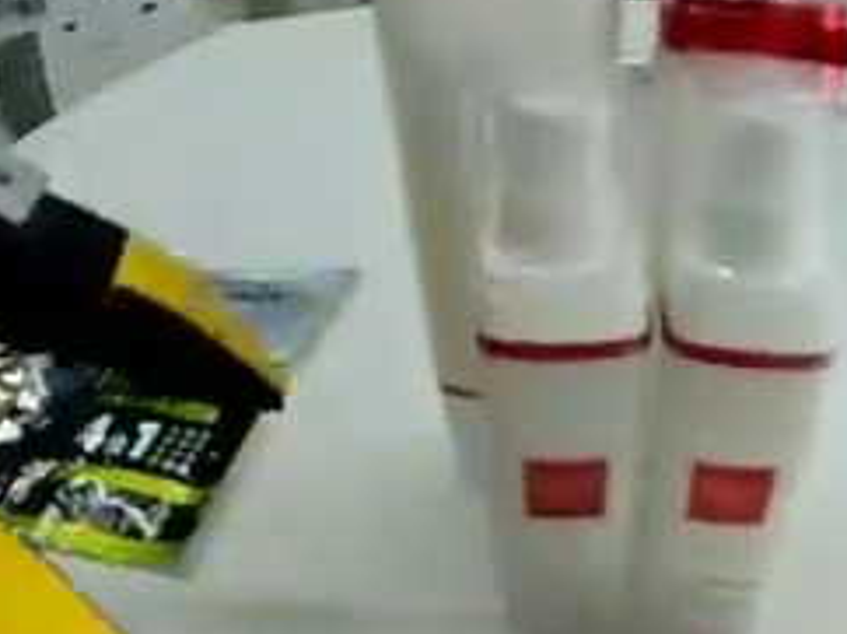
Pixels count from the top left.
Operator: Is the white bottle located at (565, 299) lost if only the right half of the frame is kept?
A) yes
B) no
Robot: B
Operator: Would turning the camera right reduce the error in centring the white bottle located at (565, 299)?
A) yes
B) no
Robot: A
